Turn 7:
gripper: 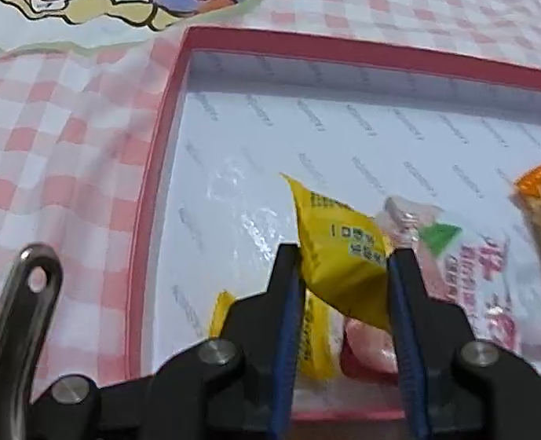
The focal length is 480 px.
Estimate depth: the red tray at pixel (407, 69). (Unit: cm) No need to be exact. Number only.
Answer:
24
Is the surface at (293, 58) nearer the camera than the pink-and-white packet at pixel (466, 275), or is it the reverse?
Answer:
pink-and-white packet at pixel (466, 275)
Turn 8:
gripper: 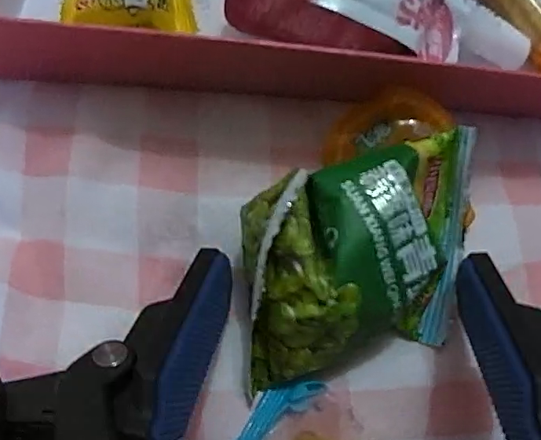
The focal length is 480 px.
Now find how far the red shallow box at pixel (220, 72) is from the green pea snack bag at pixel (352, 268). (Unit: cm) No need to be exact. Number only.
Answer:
6
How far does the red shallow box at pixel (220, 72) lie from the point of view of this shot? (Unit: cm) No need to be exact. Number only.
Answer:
13
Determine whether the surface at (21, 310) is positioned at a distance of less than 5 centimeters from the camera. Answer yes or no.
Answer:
no
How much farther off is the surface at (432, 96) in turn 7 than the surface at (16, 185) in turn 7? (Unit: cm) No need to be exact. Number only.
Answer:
5
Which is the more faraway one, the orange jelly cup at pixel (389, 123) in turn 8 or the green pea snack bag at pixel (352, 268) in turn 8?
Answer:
orange jelly cup
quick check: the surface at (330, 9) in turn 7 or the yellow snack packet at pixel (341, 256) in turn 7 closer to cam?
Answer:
yellow snack packet at pixel (341, 256) in turn 7
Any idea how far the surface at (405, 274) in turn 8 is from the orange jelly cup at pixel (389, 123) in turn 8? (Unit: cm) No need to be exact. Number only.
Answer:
5
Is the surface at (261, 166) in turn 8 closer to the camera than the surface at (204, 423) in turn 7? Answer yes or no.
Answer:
no
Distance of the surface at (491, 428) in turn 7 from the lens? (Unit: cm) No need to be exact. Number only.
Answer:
6
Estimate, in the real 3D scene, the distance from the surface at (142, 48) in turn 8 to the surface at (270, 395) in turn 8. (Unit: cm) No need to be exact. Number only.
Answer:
9
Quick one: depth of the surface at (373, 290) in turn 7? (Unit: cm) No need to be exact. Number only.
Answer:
12
